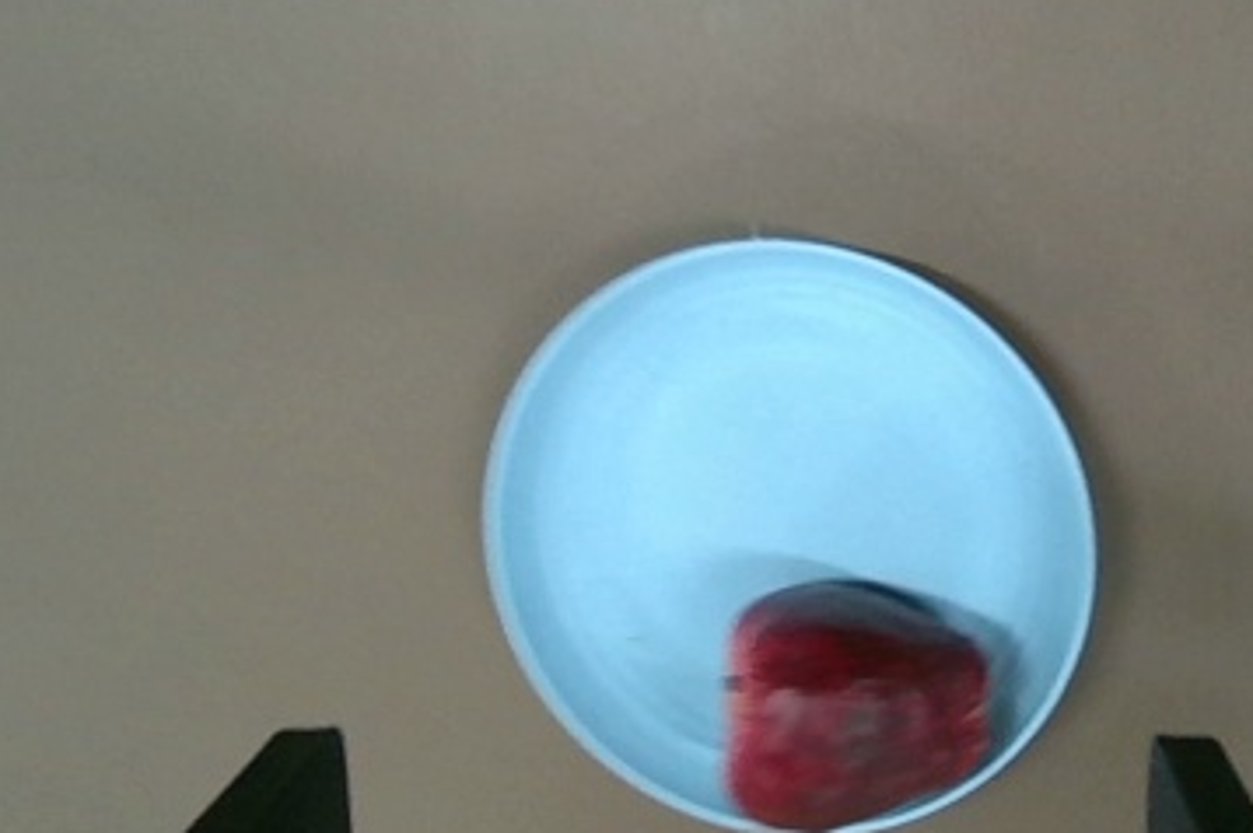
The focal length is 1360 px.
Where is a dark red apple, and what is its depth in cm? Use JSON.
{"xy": [859, 691], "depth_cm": 40.3}
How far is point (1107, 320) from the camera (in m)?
0.421
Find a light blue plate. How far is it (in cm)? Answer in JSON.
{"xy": [764, 418], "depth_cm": 44.2}
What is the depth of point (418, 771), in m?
0.490
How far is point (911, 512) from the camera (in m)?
0.438
